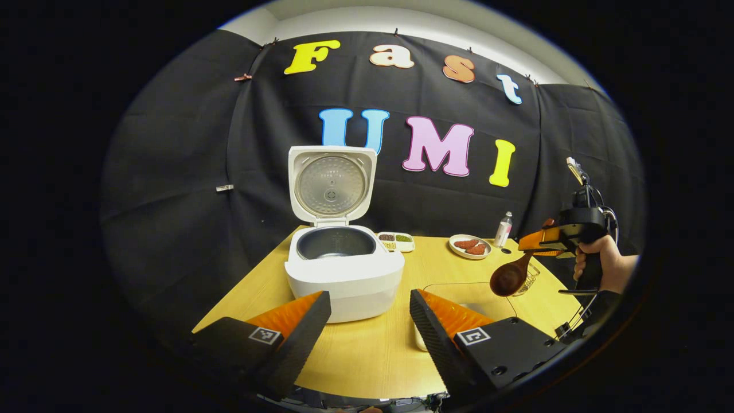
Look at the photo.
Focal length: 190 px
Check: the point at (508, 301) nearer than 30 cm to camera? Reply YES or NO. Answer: NO
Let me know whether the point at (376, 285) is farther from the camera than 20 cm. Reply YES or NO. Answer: YES
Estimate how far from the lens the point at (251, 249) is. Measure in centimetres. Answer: about 87.5 cm
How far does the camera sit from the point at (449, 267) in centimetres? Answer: about 59.7 cm
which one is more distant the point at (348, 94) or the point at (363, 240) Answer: the point at (348, 94)
